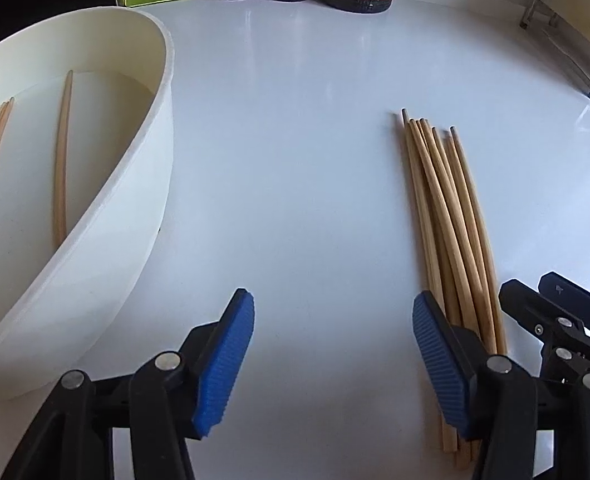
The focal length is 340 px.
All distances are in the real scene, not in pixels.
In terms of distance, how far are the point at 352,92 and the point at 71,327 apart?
25.6 centimetres

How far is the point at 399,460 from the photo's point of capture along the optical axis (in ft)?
0.430

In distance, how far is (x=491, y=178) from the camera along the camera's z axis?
22.2 centimetres

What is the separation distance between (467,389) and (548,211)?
0.708 ft

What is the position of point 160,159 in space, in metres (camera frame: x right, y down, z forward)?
(-0.062, -0.035, 0.143)

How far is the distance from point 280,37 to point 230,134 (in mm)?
157

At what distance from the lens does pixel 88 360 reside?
14.7cm

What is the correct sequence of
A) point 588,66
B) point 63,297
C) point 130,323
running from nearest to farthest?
point 63,297 < point 130,323 < point 588,66

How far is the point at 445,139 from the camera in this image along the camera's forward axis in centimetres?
23.9

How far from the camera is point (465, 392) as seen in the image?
0.068 metres

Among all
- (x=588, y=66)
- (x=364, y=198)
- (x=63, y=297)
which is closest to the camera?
(x=63, y=297)

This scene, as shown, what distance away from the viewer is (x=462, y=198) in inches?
8.07

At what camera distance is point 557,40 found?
1.200 ft

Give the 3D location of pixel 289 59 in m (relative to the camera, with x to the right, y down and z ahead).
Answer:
(-0.008, -0.165, 0.284)

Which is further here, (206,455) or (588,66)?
(588,66)

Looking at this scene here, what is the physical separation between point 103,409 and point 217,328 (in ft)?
0.139

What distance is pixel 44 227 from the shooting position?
0.157 m

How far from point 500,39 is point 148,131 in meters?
0.496

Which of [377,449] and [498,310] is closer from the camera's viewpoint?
[377,449]

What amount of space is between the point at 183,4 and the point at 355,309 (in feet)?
1.413

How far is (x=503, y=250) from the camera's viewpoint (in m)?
0.190

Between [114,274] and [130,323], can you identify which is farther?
[130,323]

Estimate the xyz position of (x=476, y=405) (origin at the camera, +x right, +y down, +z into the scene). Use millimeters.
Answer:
(41, 40, 64)
